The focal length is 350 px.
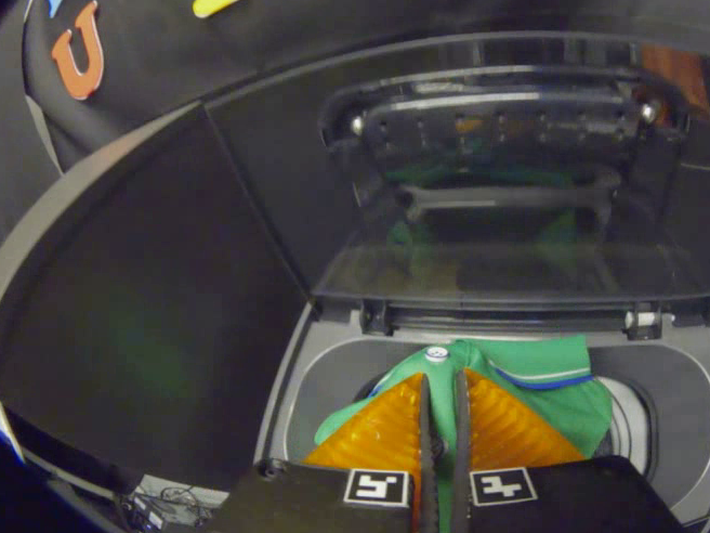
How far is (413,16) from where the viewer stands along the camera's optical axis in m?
0.366

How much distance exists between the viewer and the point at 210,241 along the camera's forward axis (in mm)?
312

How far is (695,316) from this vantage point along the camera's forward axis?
0.174 meters

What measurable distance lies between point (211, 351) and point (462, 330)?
0.772 feet

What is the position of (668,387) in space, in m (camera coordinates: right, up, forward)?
(0.240, -0.126, 0.180)

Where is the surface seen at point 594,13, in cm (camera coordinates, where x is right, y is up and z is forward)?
(29.7, 40.3, 26.2)

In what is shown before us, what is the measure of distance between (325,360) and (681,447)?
0.320 metres

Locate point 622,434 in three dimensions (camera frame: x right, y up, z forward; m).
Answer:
(0.212, -0.180, 0.199)

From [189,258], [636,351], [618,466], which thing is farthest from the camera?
[189,258]

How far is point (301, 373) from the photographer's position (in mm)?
306

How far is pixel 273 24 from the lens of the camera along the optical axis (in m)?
0.418

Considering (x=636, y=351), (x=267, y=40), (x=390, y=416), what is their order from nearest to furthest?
(x=390, y=416), (x=636, y=351), (x=267, y=40)

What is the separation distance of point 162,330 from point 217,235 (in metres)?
0.117

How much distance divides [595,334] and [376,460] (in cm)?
22.0

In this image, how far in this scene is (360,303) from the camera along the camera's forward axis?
302 mm

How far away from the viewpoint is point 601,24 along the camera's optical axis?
271 mm

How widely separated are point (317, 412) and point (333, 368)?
0.051 meters

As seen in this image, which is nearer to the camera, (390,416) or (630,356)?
(390,416)

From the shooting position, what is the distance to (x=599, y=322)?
0.707ft

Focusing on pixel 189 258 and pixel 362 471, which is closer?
pixel 362 471

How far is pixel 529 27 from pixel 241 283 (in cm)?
52.7

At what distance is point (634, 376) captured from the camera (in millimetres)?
212
